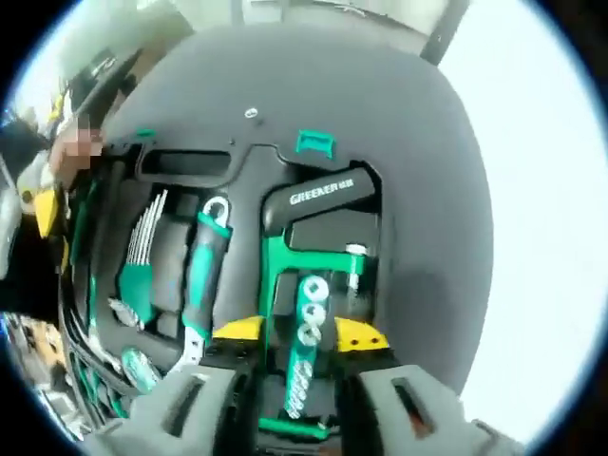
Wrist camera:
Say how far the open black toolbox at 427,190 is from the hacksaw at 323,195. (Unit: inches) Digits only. 5.1
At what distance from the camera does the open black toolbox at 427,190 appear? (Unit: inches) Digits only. 7.5
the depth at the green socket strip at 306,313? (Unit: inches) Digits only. 5.2
